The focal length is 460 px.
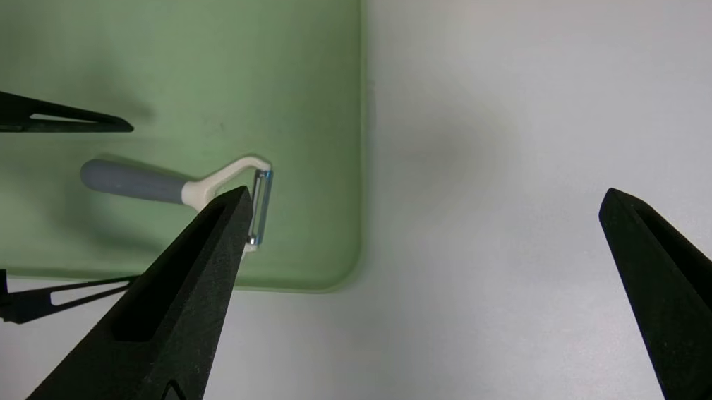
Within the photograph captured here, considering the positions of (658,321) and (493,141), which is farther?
(493,141)

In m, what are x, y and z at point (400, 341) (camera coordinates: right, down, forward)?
(0.030, 0.094, 0.300)

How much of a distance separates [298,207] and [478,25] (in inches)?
6.58

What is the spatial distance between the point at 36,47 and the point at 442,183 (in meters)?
0.338

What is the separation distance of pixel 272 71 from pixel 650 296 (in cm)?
28.8

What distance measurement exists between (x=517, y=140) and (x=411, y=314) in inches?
5.13

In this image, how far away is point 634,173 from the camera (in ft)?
0.860

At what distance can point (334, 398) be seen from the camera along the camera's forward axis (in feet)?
1.025

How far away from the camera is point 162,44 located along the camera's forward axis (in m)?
0.351

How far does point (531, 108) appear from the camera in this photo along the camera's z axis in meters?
0.279

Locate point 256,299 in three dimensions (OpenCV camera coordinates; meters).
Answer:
(-0.071, 0.071, 0.329)

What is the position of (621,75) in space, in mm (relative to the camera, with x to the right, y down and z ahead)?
(158, -74, 266)

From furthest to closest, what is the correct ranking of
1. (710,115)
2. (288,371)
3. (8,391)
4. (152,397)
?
1. (8,391)
2. (288,371)
3. (710,115)
4. (152,397)

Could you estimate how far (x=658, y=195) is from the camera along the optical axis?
25.8 centimetres

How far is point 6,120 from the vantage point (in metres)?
0.265

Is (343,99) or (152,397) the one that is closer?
(152,397)

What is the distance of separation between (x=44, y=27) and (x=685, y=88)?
0.457 meters

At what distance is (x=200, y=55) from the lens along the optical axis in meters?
0.342

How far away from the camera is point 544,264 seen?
0.275 meters

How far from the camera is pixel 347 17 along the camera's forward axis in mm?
312

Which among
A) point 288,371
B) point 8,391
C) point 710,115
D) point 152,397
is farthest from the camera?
point 8,391

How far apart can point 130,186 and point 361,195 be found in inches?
6.57

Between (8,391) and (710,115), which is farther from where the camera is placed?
(8,391)
